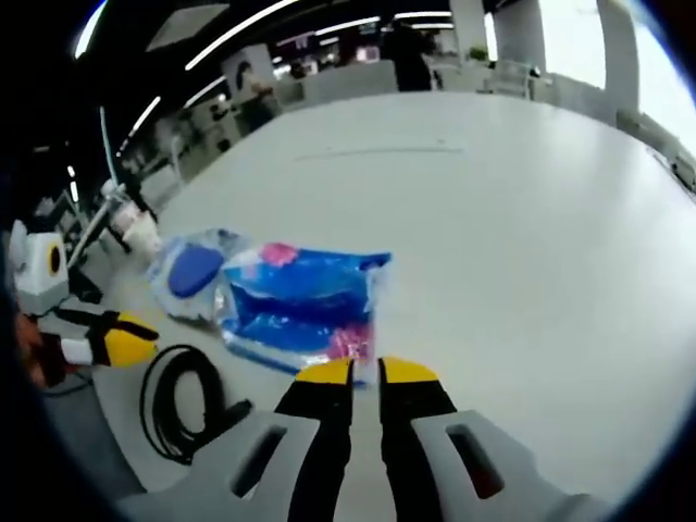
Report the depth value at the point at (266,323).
160 mm

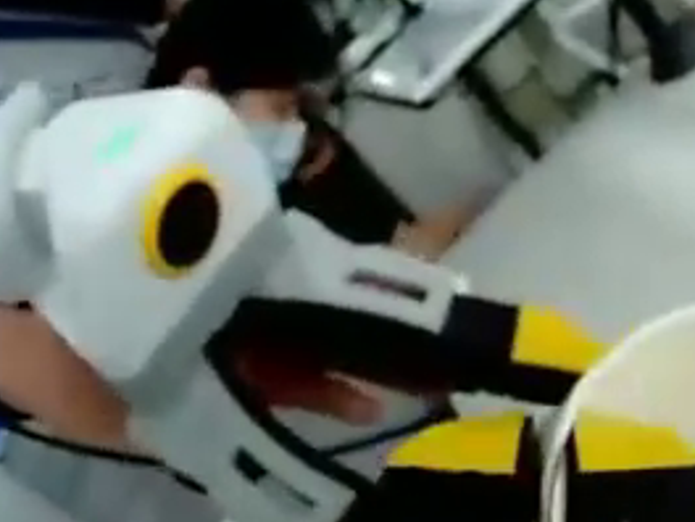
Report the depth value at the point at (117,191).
117 mm

